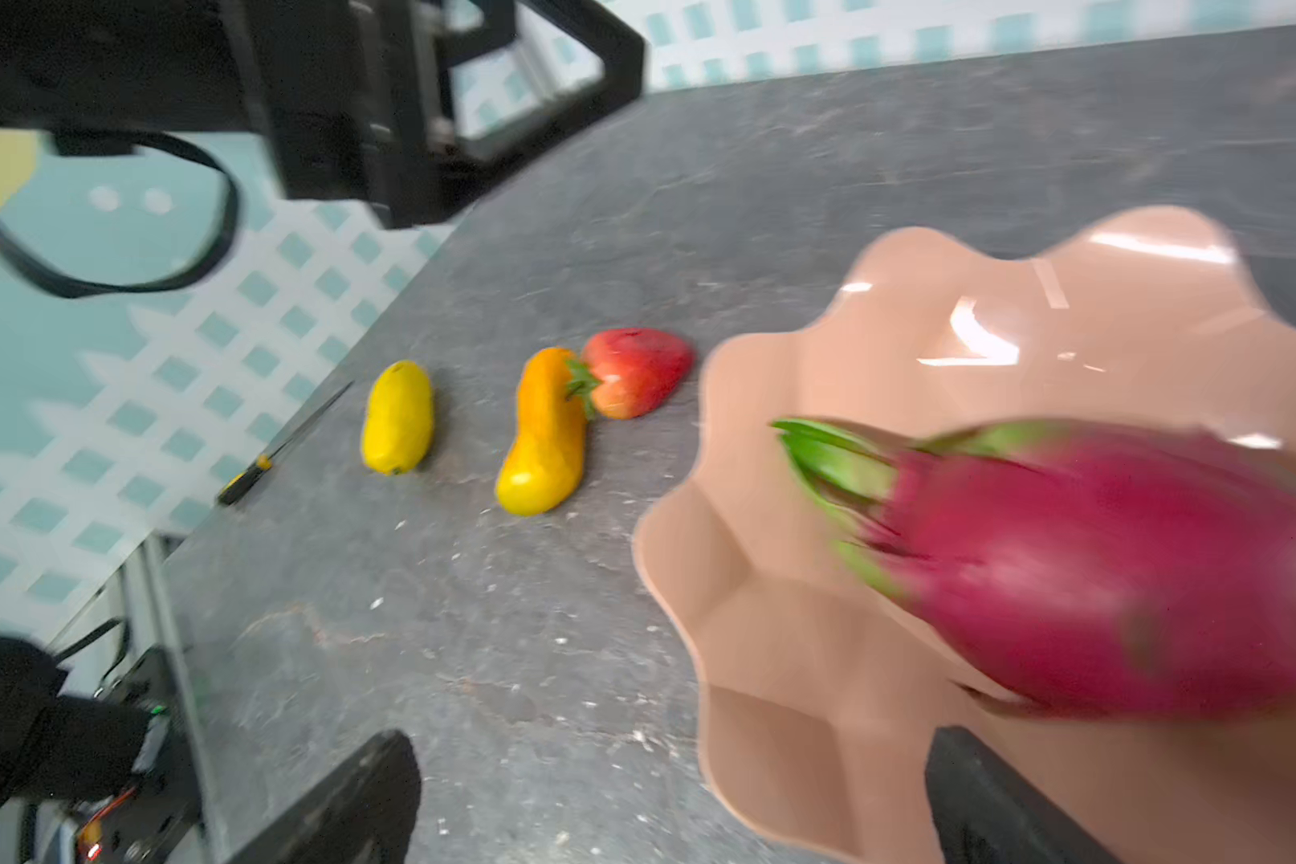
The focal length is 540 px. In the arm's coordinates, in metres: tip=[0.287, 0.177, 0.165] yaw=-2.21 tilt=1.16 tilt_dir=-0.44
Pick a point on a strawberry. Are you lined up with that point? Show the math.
Strawberry: pixel (633, 366)
Going straight down, the gripper lands at: (795, 821)
Gap right in the picture: about -0.073 m
Gap up in the picture: about 0.234 m
Picture right, in the arm's axes = (cos(yaw), sin(yaw)) = (cos(-2.21), sin(-2.21)) = (-0.597, -0.803)
Picture up, in the arm's axes = (-sin(yaw), cos(yaw)) = (0.803, -0.597)
Move = gap right * picture right + gap up * picture up = -0.073 * (-0.597, -0.803) + 0.234 * (0.803, -0.597) = (0.231, -0.081) m
Target = tip + move = (0.287, 0.177) + (0.231, -0.081) = (0.518, 0.096) m
Distance to move = sqrt(0.231^2 + (-0.081)^2) = 0.245 m
Lined up (within 0.02 m)? 0.245 >= 0.02, so no
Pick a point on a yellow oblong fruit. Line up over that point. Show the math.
Yellow oblong fruit: pixel (398, 416)
Going straight down, the gripper lands at: (795, 821)
Gap right in the picture: about -0.284 m
Gap up in the picture: about 0.272 m
Picture right, in the arm's axes = (cos(yaw), sin(yaw)) = (cos(-2.21), sin(-2.21)) = (-0.597, -0.803)
Picture up, in the arm's axes = (-sin(yaw), cos(yaw)) = (0.803, -0.597)
Move = gap right * picture right + gap up * picture up = -0.284 * (-0.597, -0.803) + 0.272 * (0.803, -0.597) = (0.388, 0.066) m
Target = tip + move = (0.287, 0.177) + (0.388, 0.066) = (0.675, 0.243) m
Distance to move = sqrt(0.388^2 + 0.066^2) = 0.394 m
Lined up before the move (within 0.02 m)? 0.394 >= 0.02, so no
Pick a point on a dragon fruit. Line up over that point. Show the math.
Dragon fruit: pixel (1131, 570)
Going straight down, the gripper lands at: (795, 821)
Gap right in the picture: about 0.101 m
Gap up in the picture: about 0.045 m
Picture right, in the arm's axes = (cos(yaw), sin(yaw)) = (cos(-2.21), sin(-2.21)) = (-0.597, -0.803)
Picture up, in the arm's axes = (-sin(yaw), cos(yaw)) = (0.803, -0.597)
Move = gap right * picture right + gap up * picture up = 0.101 * (-0.597, -0.803) + 0.045 * (0.803, -0.597) = (-0.024, -0.108) m
Target = tip + move = (0.287, 0.177) + (-0.024, -0.108) = (0.263, 0.069) m
Distance to move = sqrt((-0.024)^2 + (-0.108)^2) = 0.111 m
Lined up before the move (within 0.02 m)? 0.111 >= 0.02, so no
